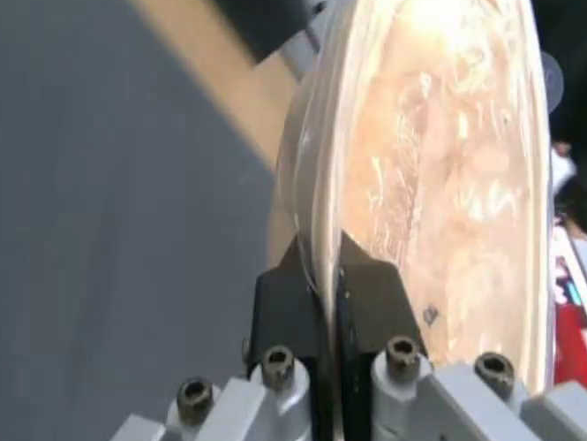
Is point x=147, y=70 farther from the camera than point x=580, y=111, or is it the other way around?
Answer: point x=580, y=111
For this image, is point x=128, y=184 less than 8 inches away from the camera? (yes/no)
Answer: No.
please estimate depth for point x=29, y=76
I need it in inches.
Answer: 10.3
